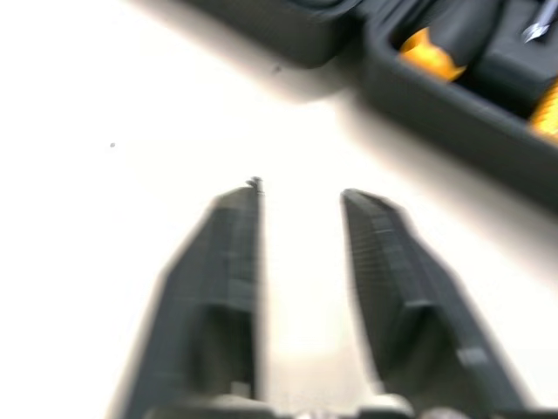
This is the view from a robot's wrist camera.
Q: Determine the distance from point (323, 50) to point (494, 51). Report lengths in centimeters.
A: About 6.5 cm apart.
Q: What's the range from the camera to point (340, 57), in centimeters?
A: Maybe 15.4 cm.
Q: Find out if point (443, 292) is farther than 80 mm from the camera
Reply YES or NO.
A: NO.
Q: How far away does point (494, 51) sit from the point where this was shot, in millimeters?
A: Roughly 128 mm from the viewpoint.
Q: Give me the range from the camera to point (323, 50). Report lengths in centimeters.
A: Its depth is about 14.4 cm.
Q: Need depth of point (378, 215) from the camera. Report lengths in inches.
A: I'd say 2.9 in.
